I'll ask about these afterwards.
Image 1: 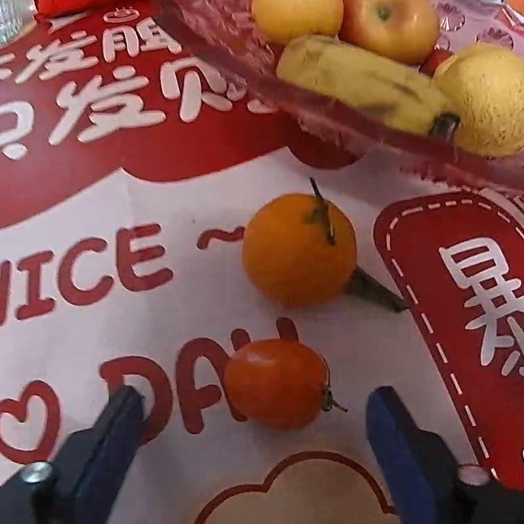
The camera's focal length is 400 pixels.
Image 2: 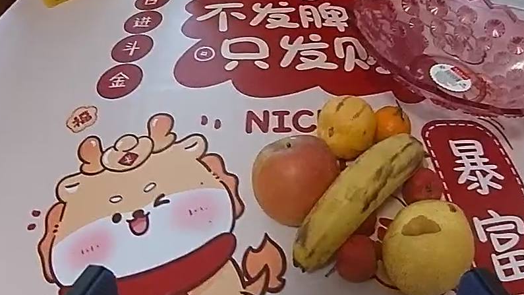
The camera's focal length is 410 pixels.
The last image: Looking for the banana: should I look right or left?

right

